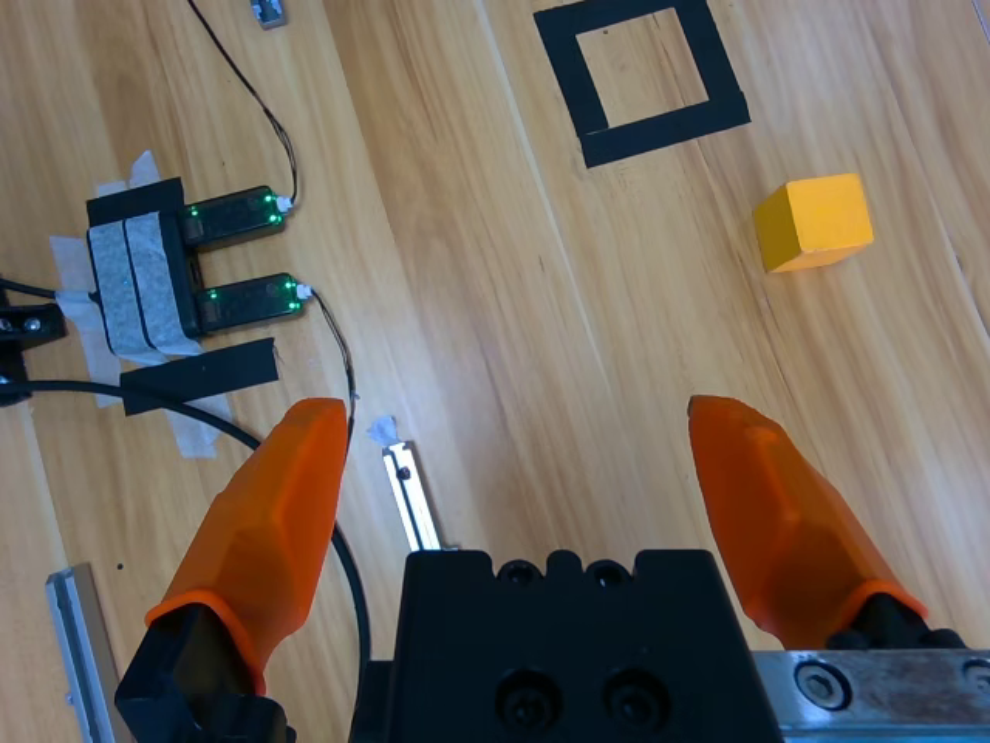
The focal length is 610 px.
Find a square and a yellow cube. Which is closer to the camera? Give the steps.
Square: pixel (607, 143), depth ≈ 35.3 cm
Yellow cube: pixel (812, 223), depth ≈ 30.8 cm
Comparison: 30.8 < 35.3
Closer: yellow cube
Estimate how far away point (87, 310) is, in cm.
33.9
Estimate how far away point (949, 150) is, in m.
0.354
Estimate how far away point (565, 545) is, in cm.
33.3
